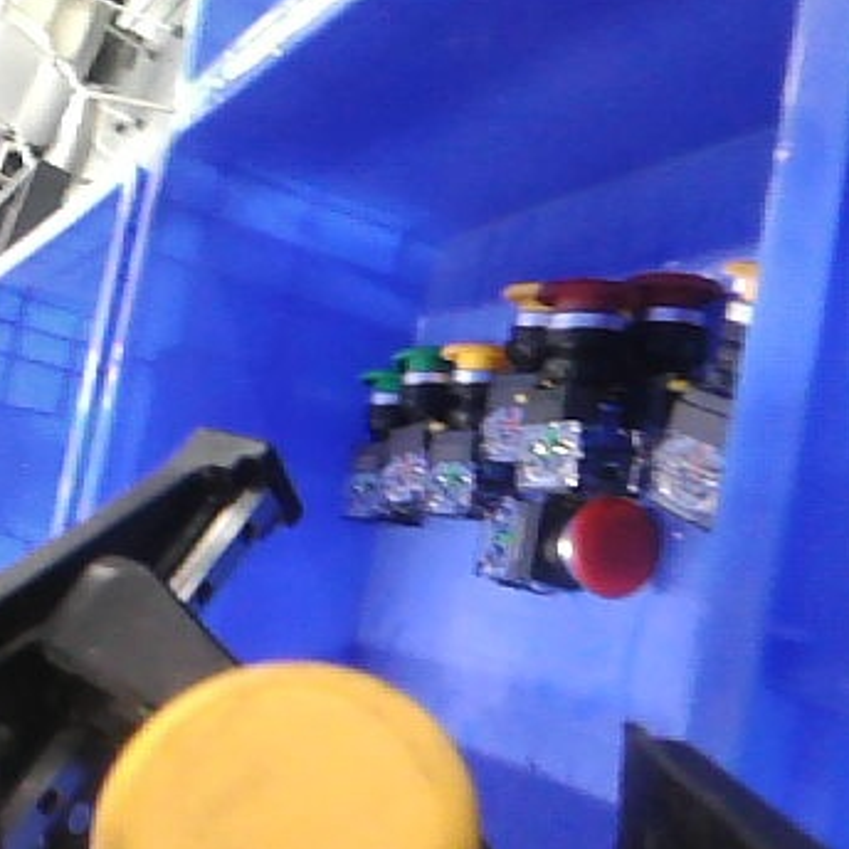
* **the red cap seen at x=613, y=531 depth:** 45 cm
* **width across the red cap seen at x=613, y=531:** 3 cm
